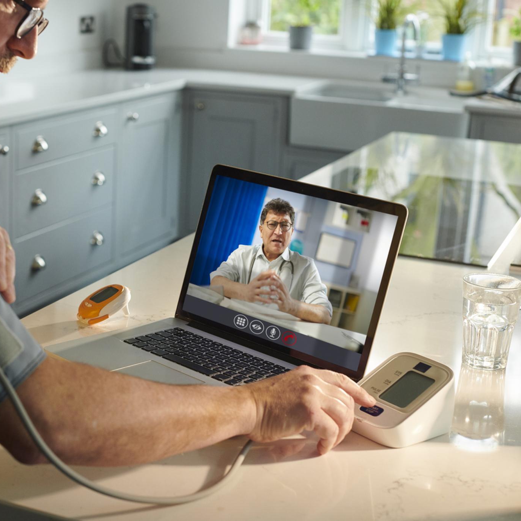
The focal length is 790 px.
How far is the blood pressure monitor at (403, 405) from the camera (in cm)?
98.7
